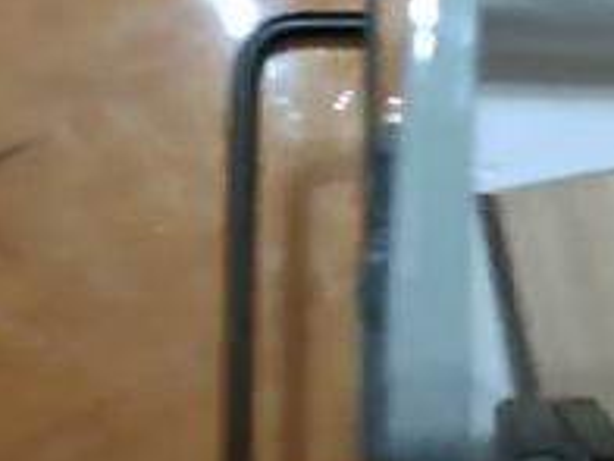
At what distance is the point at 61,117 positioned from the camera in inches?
17.39

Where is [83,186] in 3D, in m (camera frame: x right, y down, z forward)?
(-0.070, -0.014, 0.442)

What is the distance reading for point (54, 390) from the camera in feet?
1.455

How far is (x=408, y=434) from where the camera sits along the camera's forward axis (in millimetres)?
255

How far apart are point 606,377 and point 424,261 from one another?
0.159ft

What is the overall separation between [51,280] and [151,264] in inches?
1.24

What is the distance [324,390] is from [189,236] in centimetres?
6.3

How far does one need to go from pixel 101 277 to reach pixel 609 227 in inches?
8.11

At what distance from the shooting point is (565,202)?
278mm

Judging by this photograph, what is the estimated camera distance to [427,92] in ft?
0.834

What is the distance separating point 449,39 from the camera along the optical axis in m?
0.254

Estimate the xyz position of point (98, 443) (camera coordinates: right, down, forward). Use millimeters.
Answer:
(-64, 65, 444)

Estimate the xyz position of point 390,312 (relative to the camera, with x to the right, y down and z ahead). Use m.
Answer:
(0.015, 0.015, 0.258)

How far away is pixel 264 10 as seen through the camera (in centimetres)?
44.0

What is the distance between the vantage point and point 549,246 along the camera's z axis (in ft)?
0.912

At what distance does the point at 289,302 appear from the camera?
442mm
